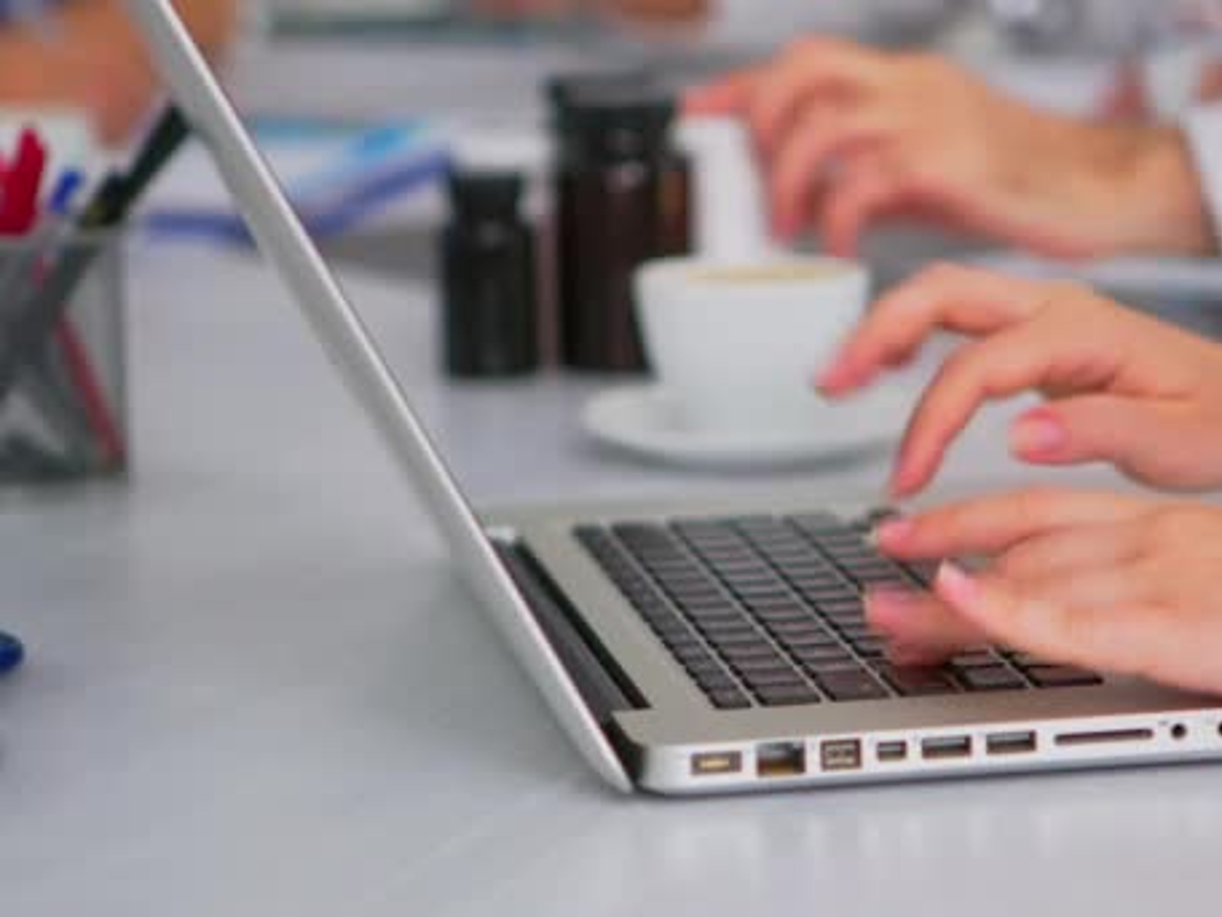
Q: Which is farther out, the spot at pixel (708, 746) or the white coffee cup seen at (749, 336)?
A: the white coffee cup seen at (749, 336)
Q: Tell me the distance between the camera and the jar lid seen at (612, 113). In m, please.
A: 1.95 m
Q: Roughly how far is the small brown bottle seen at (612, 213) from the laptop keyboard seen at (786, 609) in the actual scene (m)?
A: 0.52 m
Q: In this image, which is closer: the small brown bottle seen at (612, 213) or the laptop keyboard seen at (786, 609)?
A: the laptop keyboard
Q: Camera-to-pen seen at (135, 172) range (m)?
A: 1.73 m
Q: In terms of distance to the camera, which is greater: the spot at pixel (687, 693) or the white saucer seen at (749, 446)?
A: the white saucer seen at (749, 446)
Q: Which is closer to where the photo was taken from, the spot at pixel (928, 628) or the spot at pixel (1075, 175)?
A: the spot at pixel (928, 628)
